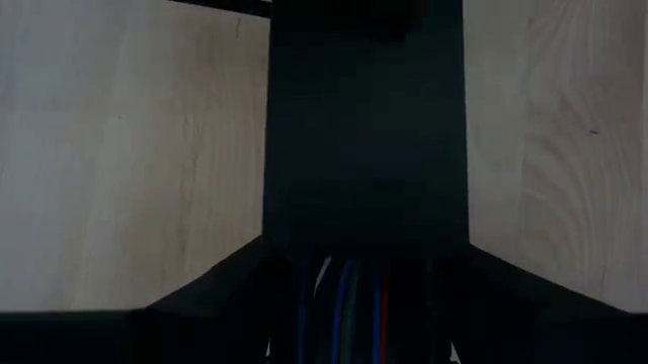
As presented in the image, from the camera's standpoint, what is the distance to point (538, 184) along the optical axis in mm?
122

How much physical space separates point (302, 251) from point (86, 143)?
0.110m

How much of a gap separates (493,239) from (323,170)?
7.6 centimetres

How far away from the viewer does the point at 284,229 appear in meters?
0.085

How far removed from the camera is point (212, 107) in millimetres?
132

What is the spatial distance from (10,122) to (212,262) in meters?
0.106

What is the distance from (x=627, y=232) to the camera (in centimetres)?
11.9

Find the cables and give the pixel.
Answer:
(344, 302)

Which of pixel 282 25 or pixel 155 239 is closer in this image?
pixel 282 25

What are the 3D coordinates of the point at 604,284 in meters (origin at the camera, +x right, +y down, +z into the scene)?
(0.101, 0.036, 0.117)

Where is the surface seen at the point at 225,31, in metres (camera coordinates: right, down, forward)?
(-0.042, -0.063, 0.134)

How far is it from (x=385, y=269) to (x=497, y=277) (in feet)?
0.111

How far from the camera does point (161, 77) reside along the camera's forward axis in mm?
134

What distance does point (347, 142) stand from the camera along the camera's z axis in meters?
0.087

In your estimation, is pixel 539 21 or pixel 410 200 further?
pixel 539 21

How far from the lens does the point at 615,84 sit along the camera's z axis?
0.124 metres

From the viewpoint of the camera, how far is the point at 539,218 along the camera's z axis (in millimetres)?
121
